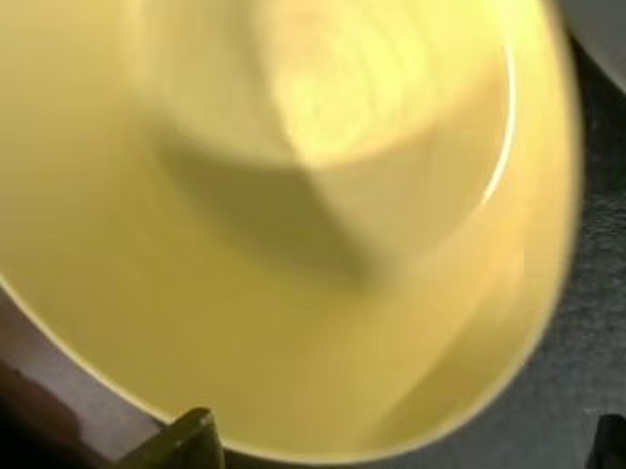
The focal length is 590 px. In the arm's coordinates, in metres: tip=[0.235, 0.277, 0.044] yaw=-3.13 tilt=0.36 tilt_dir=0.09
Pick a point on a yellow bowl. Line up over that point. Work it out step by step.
Yellow bowl: at (235, 89)
Spot straight below the gripper: (415, 415)
Error right in the image ~ -0.059 m
Error up in the image ~ 0.042 m
Image right, in the arm's axes = (cos(yaw), sin(yaw)) = (cos(-3.13), sin(-3.13)) = (-1.000, -0.012)
Image up, in the arm's axes = (-sin(yaw), cos(yaw)) = (0.012, -1.000)
Move = error right * image right + error up * image up = -0.059 * (-1.000, -0.012) + 0.042 * (0.012, -1.000) = (0.060, -0.041) m
Target = tip + move = (0.235, 0.277) + (0.060, -0.041) = (0.295, 0.236) m
Length of the move = sqrt(0.060**2 + (-0.041)**2) = 0.073 m
Lined up already (within 0.02 m)? 0.073 >= 0.02, so no
